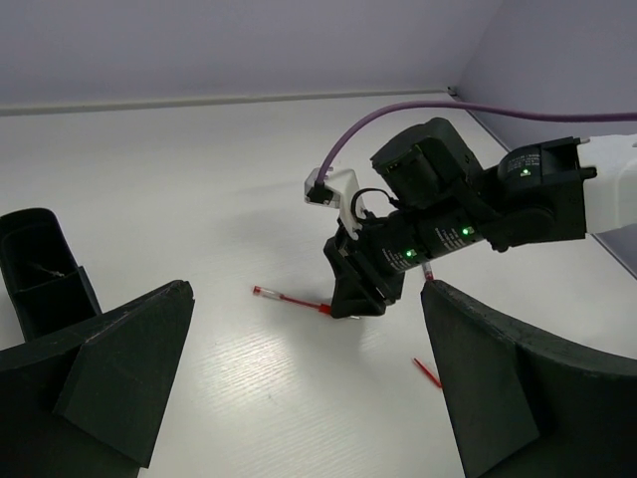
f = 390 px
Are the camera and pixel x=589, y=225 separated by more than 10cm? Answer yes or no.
Yes
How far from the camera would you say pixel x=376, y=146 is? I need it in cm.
72.8cm
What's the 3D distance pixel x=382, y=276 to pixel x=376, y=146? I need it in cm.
40.0cm
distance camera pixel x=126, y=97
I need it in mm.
663mm
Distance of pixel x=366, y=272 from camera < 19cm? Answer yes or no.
No
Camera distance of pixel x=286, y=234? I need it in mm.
544mm
